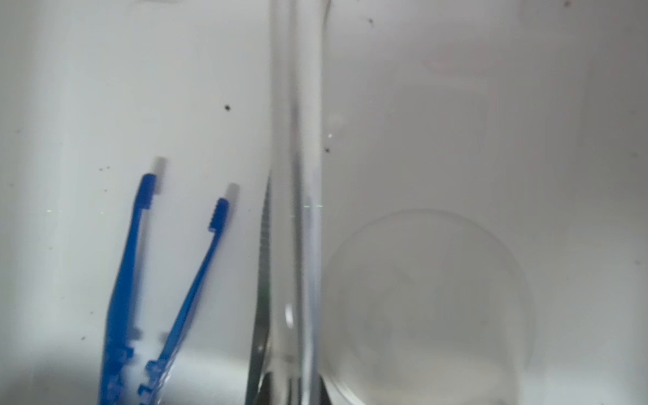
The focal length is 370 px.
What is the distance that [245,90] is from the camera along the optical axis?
0.11 metres

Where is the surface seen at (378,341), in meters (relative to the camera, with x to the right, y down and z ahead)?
(0.015, 0.038, 0.111)

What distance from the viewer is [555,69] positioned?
10.5cm

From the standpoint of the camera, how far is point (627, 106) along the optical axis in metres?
0.11

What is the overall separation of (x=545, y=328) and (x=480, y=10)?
3.37 inches

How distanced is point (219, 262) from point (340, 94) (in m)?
0.06

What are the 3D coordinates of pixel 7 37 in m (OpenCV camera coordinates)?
(-0.102, -0.050, 0.107)

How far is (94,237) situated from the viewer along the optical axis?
0.11m

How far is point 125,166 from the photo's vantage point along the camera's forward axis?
0.361 feet

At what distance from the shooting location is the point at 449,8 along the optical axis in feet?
0.34

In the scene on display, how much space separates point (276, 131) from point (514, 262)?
0.08 meters

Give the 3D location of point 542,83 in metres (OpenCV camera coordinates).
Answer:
(0.060, -0.031, 0.106)

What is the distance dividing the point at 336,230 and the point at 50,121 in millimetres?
96

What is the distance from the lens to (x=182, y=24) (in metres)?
0.11

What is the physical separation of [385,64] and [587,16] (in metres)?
0.06

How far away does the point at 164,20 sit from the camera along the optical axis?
10.6cm

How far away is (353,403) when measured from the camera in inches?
4.50

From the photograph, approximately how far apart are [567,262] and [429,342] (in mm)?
43
